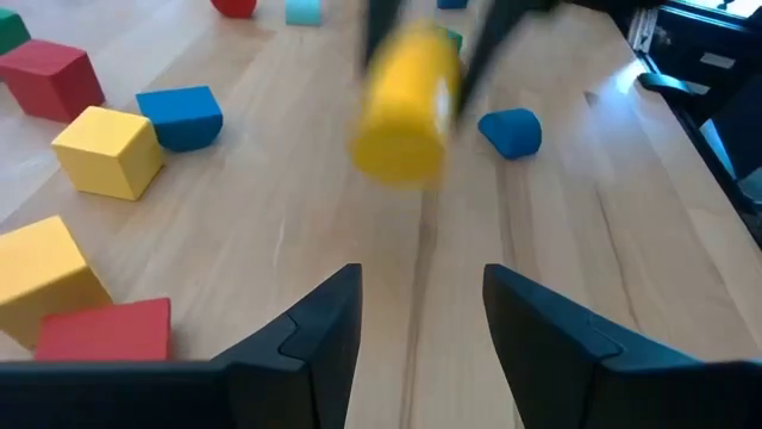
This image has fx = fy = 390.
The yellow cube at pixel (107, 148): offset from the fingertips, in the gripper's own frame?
Left: 13.4 centimeters, up: 2.6 centimeters, forward: 7.4 centimeters.

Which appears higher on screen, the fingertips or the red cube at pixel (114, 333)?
The fingertips.

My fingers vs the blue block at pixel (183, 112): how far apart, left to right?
Left: 11.9 centimeters.

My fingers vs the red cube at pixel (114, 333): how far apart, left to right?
Left: 10.2 centimeters.

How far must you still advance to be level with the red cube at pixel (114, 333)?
Around 1.2 centimeters.

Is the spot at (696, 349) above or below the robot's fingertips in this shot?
Below.

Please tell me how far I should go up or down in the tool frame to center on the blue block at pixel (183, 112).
Up: 3.8 centimeters.

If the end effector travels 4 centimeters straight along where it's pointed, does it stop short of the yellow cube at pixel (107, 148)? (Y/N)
Y.

